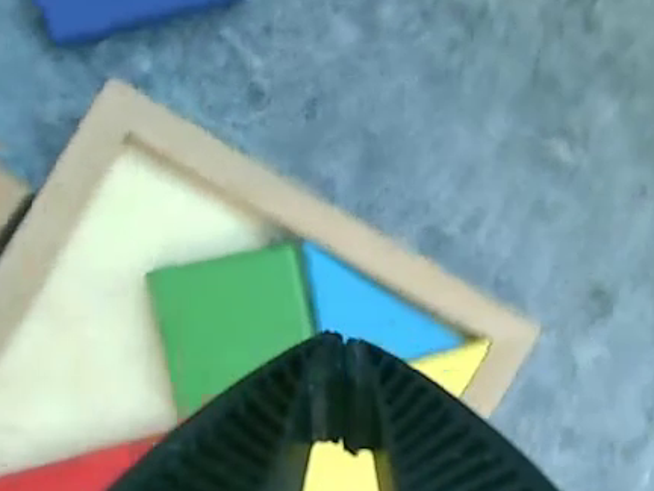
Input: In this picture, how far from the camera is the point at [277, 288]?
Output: Approximately 6.5 in
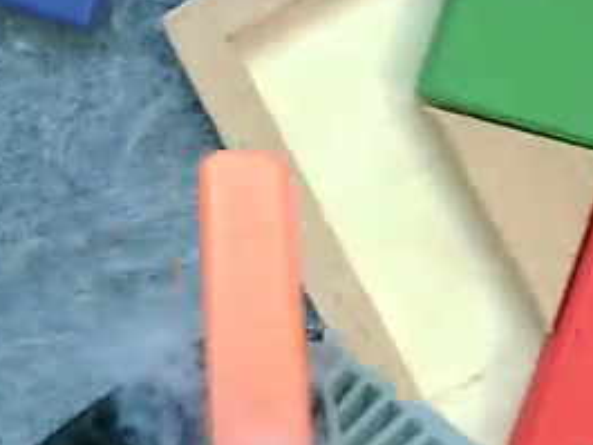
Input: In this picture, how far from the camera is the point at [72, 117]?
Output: Approximately 7.5 in
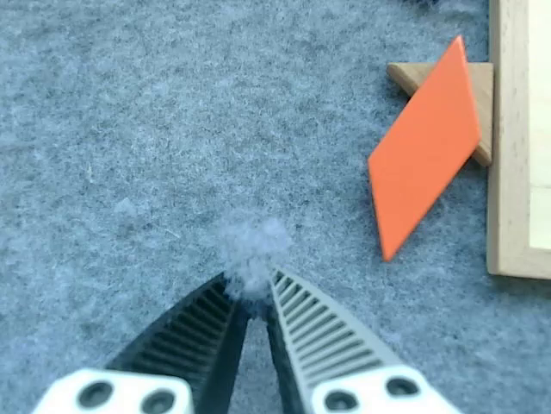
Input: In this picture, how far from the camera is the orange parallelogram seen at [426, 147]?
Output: Approximately 4.5 in
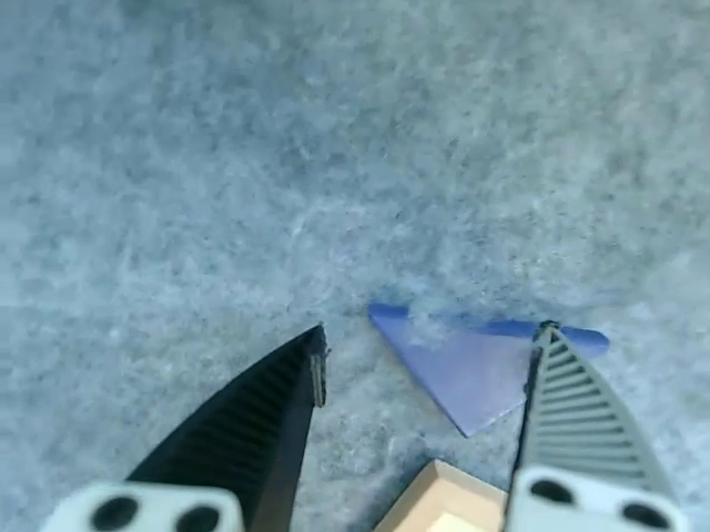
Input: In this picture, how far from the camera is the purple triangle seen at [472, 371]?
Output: Approximately 5.6 in
